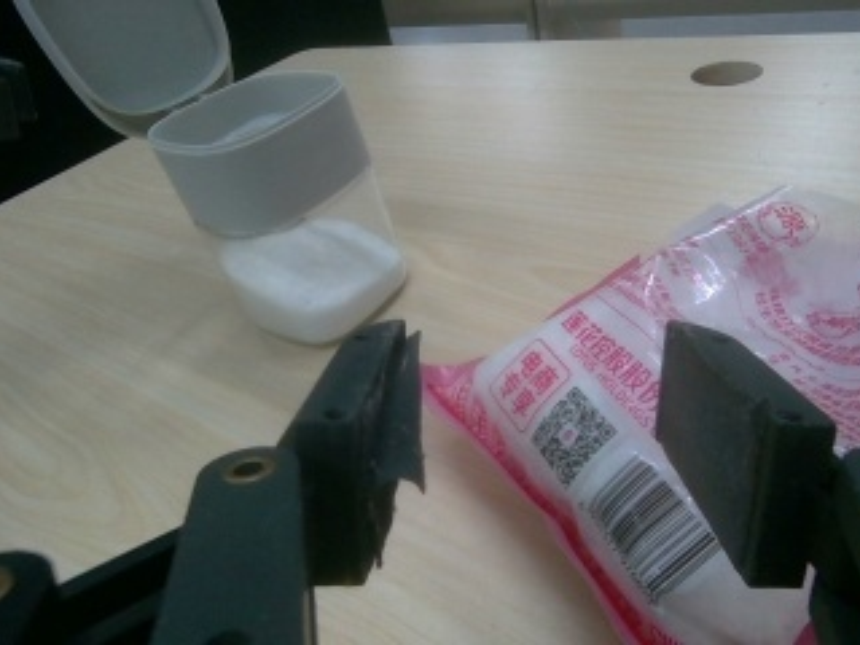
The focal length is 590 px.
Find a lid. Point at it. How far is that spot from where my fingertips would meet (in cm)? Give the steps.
Where the fingertips would meet: at (526, 356), depth ~ 11.2 cm
Lid: at (138, 55), depth ~ 25.0 cm
Forward = object depth - fingertip depth = 25.0 - 11.2 = 13.8 cm
Right of the fingertips ~ -15.6 cm
Down from the fingertips ~ -12.2 cm
Straight-line distance = sqrt(forward**2 + right**2 + down**2) = sqrt(13.8**2 + (-15.6)**2 + (-12.2)**2) = 24.1 cm
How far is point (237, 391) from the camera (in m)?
0.269
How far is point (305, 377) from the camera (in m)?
0.265
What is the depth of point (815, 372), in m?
0.163
